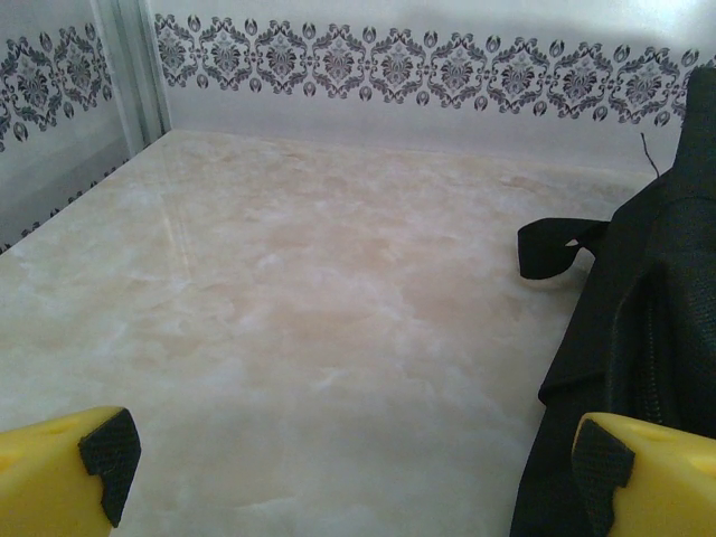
Operator: Would you say pixel (527, 231) or pixel (606, 163) is farther from the camera?
A. pixel (527, 231) B. pixel (606, 163)
Robot: B
Operator: Farther one, pixel (448, 317) or pixel (269, 76)?
A. pixel (448, 317) B. pixel (269, 76)
Robot: B
Operator: In this picture, how far from the camera is pixel (389, 252)?
A. 68.0 cm B. 45.5 cm C. 30.4 cm D. 20.3 cm
Robot: C
Operator: From the camera's point of view, which is nearer: pixel (316, 403) or pixel (159, 274)?
A. pixel (316, 403) B. pixel (159, 274)
Robot: A
Operator: How far back from the lens is the black strap at (554, 241)?
A. 4.3 cm B. 7.9 cm C. 14.6 cm D. 27.0 cm
Robot: D
Operator: How far are pixel (606, 163) and the black strap at (554, 241) from each other?
A. 56.8 cm B. 26.0 cm C. 11.9 cm
Robot: B
